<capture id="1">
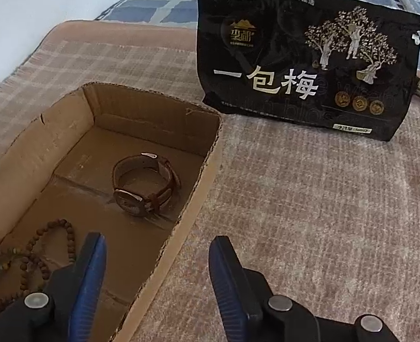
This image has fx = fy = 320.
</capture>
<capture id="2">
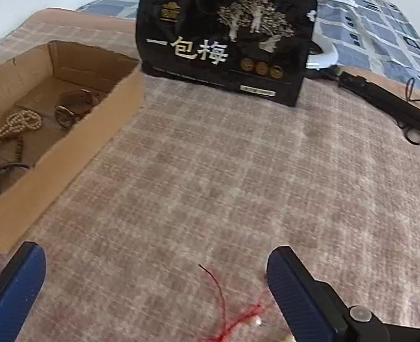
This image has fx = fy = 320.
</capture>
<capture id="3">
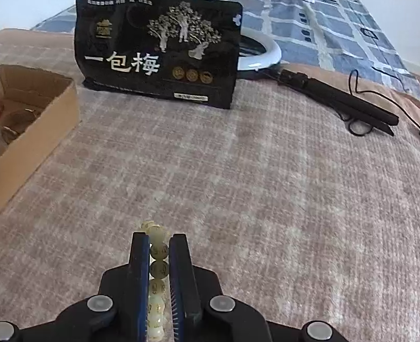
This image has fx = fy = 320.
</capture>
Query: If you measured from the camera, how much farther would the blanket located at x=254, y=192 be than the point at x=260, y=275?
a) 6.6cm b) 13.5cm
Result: a
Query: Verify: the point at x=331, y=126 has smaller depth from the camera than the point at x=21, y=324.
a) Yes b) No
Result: b
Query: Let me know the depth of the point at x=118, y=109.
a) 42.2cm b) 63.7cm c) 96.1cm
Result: a
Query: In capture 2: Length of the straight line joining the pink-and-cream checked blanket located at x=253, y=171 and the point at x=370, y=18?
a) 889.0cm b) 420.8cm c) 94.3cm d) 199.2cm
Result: c
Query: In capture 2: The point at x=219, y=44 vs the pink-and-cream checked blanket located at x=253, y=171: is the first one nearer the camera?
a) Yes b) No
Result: b
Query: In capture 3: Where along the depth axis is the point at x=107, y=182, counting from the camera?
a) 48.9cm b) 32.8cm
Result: b
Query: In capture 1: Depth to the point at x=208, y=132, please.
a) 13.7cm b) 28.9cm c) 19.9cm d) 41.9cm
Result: b
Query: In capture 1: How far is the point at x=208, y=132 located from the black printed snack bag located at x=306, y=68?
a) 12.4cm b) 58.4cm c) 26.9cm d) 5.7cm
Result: a
